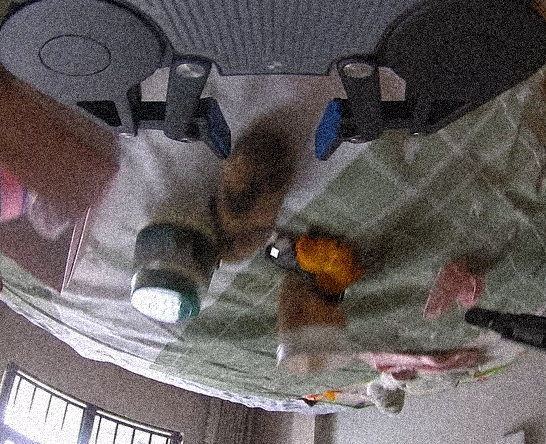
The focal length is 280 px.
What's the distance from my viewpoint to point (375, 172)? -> Approx. 196 millimetres
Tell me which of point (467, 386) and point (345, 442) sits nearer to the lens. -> Point (467, 386)
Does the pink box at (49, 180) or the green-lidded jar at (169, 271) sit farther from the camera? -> The green-lidded jar
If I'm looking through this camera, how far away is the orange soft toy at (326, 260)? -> Approx. 248 millimetres
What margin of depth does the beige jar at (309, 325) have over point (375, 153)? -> Approx. 67 millimetres
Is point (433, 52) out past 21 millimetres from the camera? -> Yes
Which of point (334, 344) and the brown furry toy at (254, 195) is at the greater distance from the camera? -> Point (334, 344)
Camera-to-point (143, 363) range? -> Approx. 779 millimetres
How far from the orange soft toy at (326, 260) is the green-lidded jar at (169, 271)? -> Approx. 138 millimetres
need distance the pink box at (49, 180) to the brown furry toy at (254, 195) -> Approx. 160 millimetres
